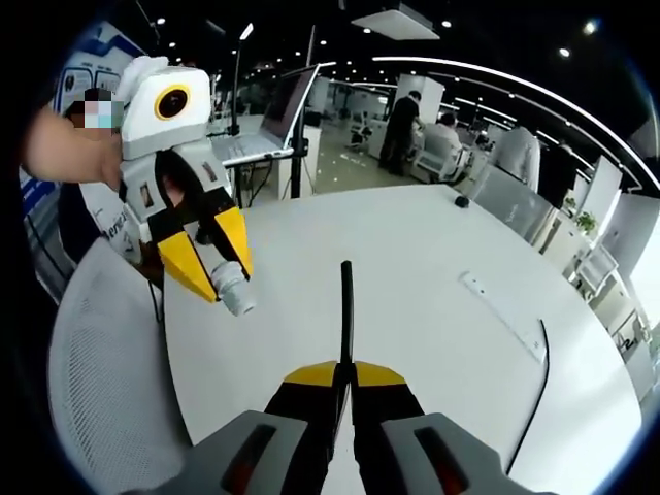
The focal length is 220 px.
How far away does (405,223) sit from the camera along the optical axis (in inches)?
23.21

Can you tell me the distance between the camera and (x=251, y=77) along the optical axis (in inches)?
132.17

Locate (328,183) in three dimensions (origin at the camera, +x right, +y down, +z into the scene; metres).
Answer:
(-0.121, -0.885, 2.529)

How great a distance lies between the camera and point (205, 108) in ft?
0.375

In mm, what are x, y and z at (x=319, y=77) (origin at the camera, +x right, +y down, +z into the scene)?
(-479, -4429, 4064)

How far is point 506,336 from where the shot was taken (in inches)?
12.65

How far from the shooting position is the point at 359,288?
0.382 m

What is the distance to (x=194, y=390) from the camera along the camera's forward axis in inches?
7.76

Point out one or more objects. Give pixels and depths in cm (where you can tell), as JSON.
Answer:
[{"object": "gland", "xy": [234, 288], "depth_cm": 11.2}, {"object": "cable", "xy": [348, 310]}]

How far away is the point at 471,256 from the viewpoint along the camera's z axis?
518 millimetres

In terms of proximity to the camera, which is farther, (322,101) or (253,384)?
(322,101)

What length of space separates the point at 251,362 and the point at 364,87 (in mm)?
6056

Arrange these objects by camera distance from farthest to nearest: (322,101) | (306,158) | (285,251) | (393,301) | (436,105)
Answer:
(322,101)
(436,105)
(306,158)
(285,251)
(393,301)

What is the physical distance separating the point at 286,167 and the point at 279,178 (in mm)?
121

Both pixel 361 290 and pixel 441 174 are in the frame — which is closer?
pixel 361 290

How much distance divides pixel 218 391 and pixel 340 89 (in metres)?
6.064

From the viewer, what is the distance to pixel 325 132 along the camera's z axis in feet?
15.119

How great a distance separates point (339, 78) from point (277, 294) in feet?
20.155
